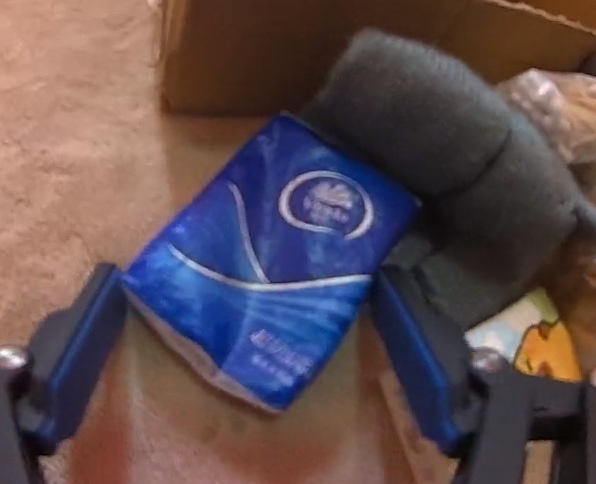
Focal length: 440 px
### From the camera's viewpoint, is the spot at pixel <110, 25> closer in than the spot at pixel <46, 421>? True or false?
false

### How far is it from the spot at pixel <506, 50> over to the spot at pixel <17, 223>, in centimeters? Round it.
around 18 cm

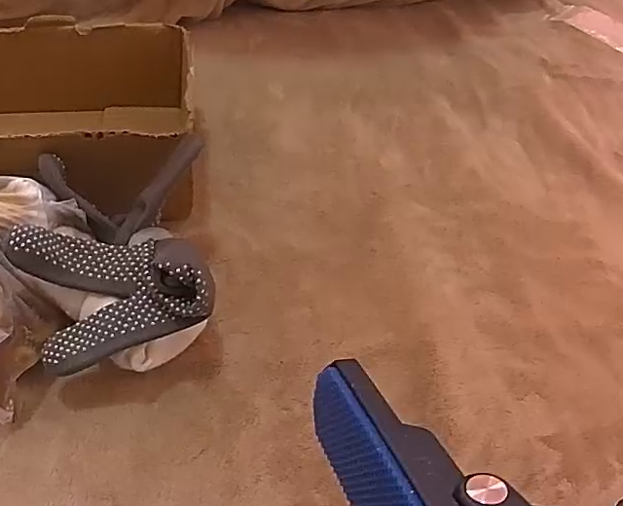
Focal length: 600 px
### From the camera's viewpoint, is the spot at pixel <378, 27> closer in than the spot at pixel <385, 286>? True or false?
false

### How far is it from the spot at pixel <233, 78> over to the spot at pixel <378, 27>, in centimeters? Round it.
around 18 cm

